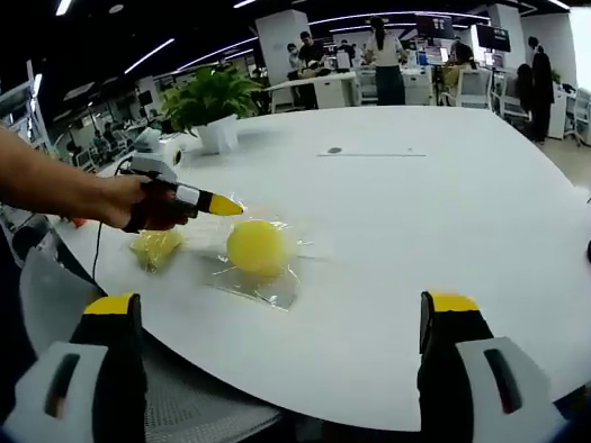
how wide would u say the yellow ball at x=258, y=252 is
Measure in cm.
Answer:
8.0
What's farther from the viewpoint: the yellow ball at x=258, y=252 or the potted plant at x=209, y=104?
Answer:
potted plant
